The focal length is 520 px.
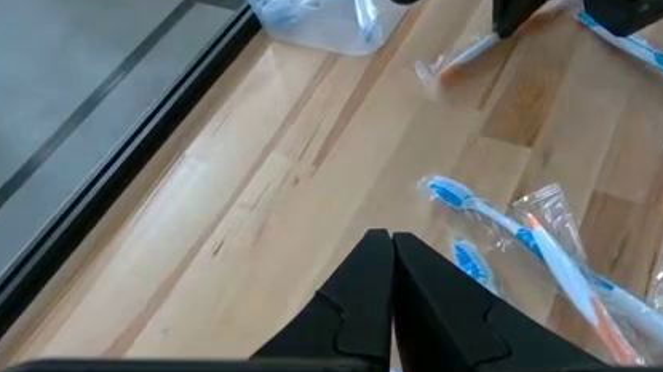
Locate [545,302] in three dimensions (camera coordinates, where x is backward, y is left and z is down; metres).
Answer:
(-0.290, -0.121, 0.066)

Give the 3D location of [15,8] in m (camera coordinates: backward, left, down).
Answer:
(-2.488, 1.527, -0.857)

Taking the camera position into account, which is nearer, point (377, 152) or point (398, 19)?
point (377, 152)

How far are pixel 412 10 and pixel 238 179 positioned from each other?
0.22 metres

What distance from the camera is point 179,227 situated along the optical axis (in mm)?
381

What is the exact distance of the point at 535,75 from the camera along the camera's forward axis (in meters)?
0.38

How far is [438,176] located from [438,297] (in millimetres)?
286

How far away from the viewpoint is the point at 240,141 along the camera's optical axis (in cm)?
41.6

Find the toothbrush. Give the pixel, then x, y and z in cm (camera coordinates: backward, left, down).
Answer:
[465, 53], at (-40.7, -10.7, -10.6)

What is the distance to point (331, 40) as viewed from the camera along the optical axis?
442 millimetres

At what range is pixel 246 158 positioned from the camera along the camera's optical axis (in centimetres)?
40.4

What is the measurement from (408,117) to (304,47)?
13.2cm

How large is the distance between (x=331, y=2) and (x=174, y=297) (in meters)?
0.25

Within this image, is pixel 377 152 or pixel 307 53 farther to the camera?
pixel 307 53

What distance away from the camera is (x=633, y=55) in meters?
0.37

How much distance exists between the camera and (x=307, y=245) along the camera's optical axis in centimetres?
34.8

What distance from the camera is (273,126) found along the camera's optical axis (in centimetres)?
41.6

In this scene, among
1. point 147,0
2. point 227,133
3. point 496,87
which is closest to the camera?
point 496,87
